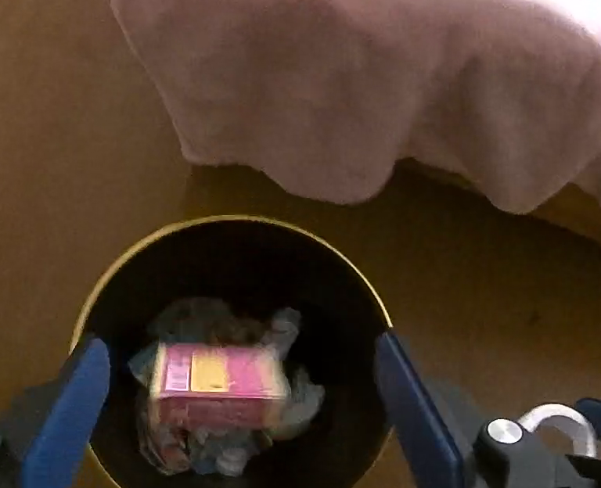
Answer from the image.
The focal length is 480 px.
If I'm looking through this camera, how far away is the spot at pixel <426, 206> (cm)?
About 76.6 cm
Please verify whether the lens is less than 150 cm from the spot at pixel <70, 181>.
Yes
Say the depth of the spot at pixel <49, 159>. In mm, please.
About 636 mm
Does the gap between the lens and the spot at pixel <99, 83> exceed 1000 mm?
No
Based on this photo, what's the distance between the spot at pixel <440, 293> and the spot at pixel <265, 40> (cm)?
About 53.6 cm
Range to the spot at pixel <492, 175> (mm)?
About 402 mm
